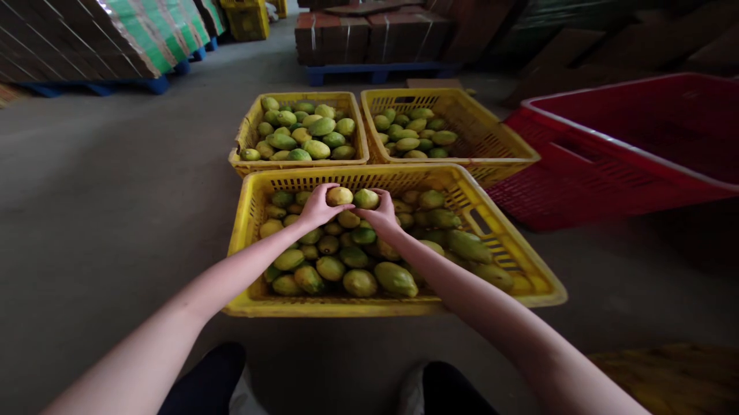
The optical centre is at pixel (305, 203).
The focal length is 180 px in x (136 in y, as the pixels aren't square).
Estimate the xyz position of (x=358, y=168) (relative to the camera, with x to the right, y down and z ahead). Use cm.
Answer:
(12.3, -10.8, 42.5)

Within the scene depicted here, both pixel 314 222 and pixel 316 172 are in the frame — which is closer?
pixel 314 222

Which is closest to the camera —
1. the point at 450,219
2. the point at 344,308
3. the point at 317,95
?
the point at 344,308

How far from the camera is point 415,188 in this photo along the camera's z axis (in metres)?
0.505

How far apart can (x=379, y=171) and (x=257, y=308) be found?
1.378 feet

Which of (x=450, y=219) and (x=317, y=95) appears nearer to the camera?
(x=450, y=219)

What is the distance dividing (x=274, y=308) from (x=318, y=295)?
0.528 feet

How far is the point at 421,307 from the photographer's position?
0.250 m

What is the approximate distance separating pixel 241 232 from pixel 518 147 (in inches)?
28.38

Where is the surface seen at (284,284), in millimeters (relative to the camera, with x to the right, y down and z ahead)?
(-47, 242, 409)

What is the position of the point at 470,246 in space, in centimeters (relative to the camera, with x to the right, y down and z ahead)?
(31.0, 10.9, 34.4)

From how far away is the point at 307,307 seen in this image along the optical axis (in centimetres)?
25.8

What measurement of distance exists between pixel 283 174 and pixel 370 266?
352 millimetres

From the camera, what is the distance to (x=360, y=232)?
0.435 meters

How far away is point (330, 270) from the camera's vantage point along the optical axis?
0.385m

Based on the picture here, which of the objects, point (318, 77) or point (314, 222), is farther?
point (318, 77)

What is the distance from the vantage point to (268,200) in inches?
20.76

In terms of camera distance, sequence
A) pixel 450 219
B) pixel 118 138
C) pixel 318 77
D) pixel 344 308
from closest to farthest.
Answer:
1. pixel 344 308
2. pixel 450 219
3. pixel 118 138
4. pixel 318 77

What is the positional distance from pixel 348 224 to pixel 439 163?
28.0 cm

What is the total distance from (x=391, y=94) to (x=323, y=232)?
2.295 ft

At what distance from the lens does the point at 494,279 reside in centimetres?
29.8

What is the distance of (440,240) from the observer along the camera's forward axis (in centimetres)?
40.6

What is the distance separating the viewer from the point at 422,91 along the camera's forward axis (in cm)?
66.0
